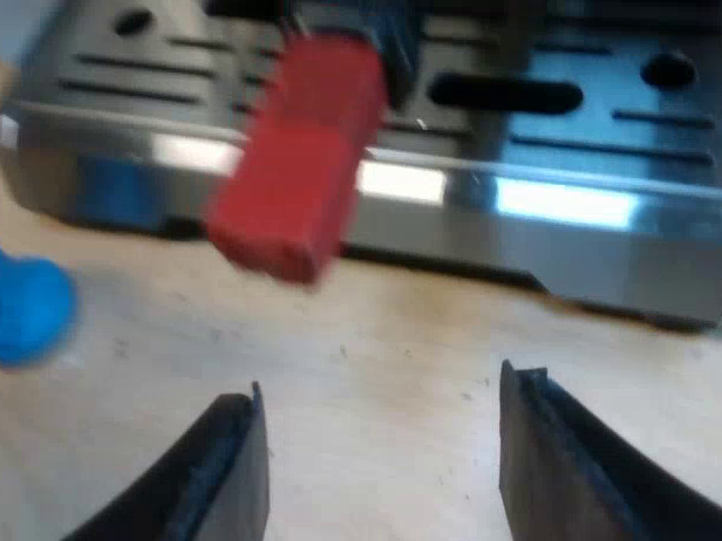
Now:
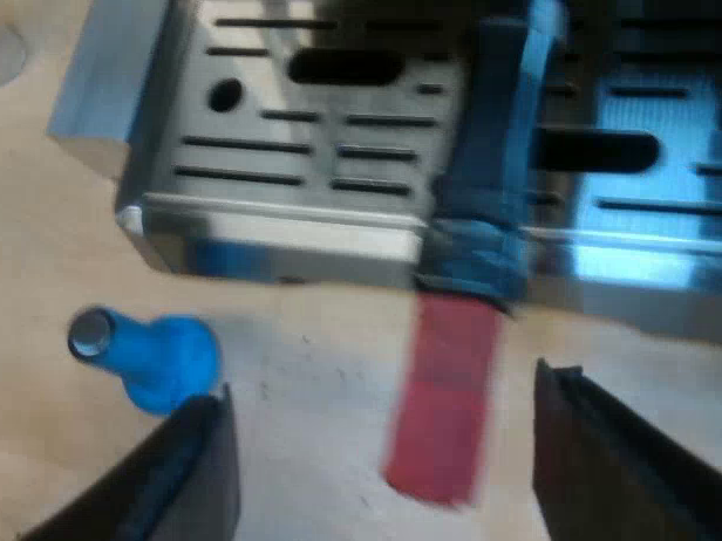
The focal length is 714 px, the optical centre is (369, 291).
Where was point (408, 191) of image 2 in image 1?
hidden
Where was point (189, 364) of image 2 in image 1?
[36, 304]
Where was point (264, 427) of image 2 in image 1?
[115, 389]
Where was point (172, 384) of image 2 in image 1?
[11, 322]
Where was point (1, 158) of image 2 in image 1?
out of view
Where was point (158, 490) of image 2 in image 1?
on the gripper
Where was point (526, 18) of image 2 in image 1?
out of view
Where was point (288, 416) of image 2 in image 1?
[147, 377]
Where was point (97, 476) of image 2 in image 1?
out of view
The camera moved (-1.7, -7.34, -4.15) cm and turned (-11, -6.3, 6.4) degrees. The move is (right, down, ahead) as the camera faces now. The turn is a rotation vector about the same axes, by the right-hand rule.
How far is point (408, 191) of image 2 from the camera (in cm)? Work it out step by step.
Match in image 1: hidden, so can't triangulate
Depth by eye: about 29.7 cm
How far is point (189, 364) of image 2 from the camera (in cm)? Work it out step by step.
Match in image 1: (36, 304)
Lens distortion: small
With the camera's turn undone = (36, 304) rotated by (11, 6.3, -6.4) degrees = (120, 200)
Shift in y = 200 - 364 = -164 px
Pixels from centre = 200 - 291 = -91 px
Depth = (focal length * move down - pixels from centre * move ahead) / shift = (714 * (-7.34) - (-91) * (-4.15)) / (-164) = (-5240.76 - 377.65) / (-164) = -5618.41 / (-164) = 34.3 cm
